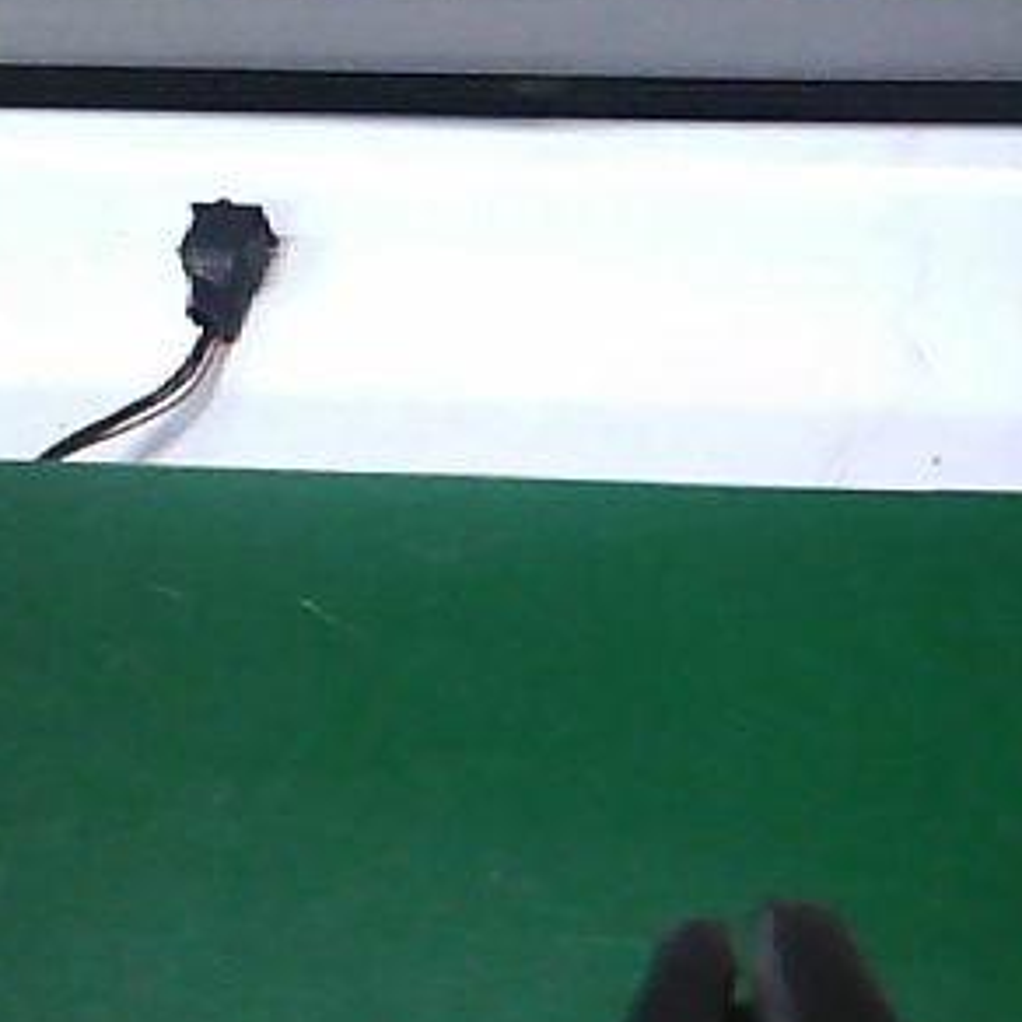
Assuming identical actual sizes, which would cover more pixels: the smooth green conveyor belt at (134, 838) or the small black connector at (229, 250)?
The smooth green conveyor belt

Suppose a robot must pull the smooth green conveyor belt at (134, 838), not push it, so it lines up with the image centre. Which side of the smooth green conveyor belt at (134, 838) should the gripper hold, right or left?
Right

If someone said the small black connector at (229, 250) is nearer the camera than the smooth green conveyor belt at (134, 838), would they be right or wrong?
Wrong

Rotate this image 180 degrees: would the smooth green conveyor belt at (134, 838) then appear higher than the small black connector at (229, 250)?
Yes

